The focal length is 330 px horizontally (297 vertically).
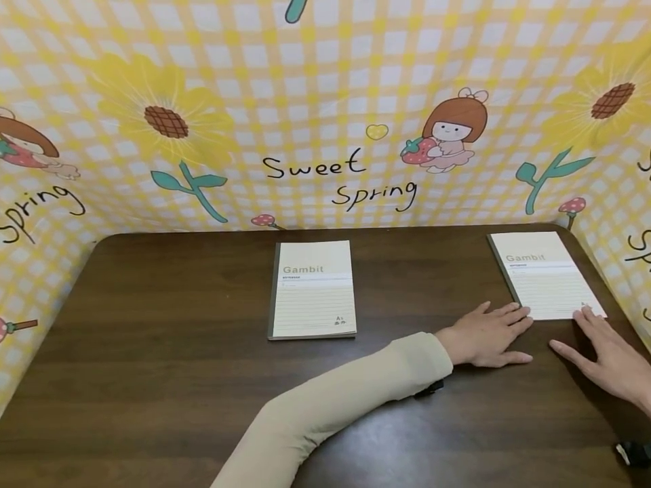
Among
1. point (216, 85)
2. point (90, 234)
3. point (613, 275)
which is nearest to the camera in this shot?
point (216, 85)

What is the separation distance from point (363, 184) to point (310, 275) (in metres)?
0.21

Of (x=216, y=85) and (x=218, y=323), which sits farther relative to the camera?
(x=218, y=323)

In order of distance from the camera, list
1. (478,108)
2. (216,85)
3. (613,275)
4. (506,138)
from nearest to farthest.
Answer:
(216,85), (478,108), (506,138), (613,275)

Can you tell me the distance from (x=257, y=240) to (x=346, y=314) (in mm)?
278

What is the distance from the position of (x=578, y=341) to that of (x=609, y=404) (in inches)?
4.14

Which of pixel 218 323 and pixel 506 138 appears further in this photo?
pixel 218 323

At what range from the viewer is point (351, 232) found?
71.2 centimetres

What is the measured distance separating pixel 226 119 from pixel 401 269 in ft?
1.33

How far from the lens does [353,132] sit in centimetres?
47.3

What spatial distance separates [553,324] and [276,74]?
60.5 centimetres

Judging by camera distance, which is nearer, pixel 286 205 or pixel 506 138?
pixel 506 138

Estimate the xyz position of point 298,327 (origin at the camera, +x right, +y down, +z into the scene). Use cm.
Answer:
(-4.4, 15.2, 54.4)

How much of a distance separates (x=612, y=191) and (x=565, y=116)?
0.22 m

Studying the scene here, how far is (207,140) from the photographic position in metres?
0.48

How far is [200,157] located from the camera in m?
0.52

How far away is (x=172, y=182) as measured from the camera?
1.929ft

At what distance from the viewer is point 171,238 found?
0.72 metres

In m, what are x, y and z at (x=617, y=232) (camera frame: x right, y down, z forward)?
(0.511, -0.021, 0.565)

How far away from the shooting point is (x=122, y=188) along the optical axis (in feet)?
1.87

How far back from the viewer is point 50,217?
62.3 centimetres

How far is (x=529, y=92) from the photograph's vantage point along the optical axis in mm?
440

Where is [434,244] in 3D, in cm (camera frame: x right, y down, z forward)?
(22.3, 0.1, 67.5)
